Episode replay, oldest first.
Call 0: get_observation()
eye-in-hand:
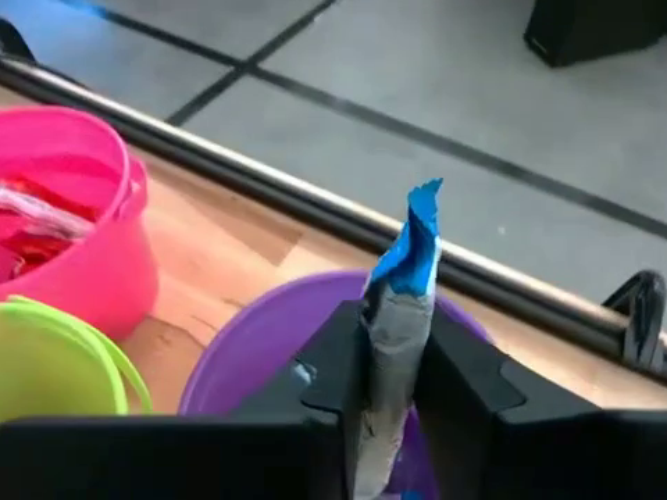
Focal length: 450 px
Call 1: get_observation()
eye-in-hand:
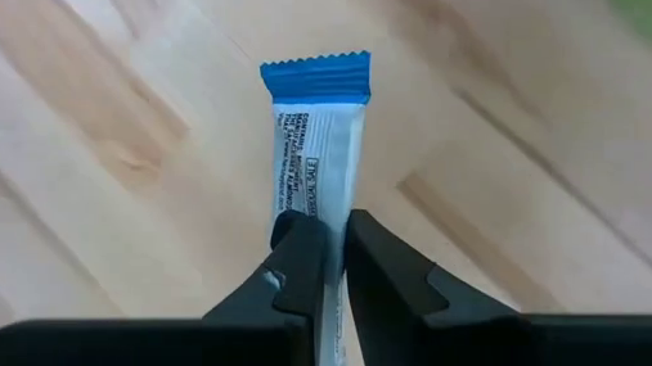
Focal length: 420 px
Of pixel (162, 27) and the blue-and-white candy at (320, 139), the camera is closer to the blue-and-white candy at (320, 139).
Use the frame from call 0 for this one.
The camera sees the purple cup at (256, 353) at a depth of 0.232 meters.
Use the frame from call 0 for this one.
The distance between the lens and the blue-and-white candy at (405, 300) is 0.080 meters.
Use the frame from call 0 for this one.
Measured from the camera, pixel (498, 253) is 1.403 meters away.
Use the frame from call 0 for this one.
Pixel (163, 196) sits 0.408 meters from the camera.
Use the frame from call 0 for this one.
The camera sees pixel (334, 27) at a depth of 2.187 meters.
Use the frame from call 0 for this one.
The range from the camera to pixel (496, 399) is 0.062 meters.
